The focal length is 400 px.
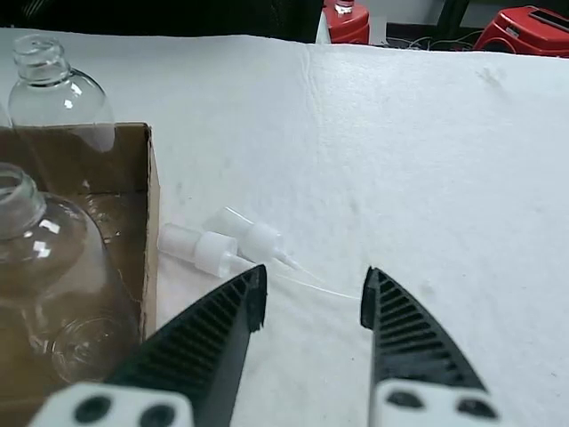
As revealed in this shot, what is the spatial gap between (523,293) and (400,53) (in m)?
0.305

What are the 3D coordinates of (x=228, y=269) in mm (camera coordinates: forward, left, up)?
(247, 40, -35)

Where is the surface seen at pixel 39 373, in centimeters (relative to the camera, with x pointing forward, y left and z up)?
(20.1, 12.7, -8.0)

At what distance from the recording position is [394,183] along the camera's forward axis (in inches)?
12.36

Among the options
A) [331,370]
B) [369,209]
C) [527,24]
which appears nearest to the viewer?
[331,370]

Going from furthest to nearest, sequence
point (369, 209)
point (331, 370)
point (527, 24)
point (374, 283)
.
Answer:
point (527, 24) → point (369, 209) → point (331, 370) → point (374, 283)

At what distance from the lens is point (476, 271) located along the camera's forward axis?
0.266 m

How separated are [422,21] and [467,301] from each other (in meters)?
1.971

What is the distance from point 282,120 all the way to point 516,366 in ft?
0.828

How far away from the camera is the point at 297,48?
440 mm

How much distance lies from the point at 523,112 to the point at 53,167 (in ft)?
1.347

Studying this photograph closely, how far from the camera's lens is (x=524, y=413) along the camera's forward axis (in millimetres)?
209

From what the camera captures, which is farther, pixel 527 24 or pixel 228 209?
pixel 527 24

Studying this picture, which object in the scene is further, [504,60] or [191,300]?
[504,60]

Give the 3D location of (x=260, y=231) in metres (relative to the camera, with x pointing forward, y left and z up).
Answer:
(0.260, 0.020, -0.012)

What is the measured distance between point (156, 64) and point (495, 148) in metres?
0.327

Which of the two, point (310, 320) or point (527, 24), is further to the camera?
point (527, 24)

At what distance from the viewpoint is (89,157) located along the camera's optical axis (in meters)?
0.246

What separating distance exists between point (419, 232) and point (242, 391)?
6.29 inches

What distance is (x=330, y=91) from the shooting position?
1.287 feet

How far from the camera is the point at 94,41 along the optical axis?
0.413 meters

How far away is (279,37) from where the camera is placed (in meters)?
0.604

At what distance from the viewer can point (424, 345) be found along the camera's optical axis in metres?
0.091
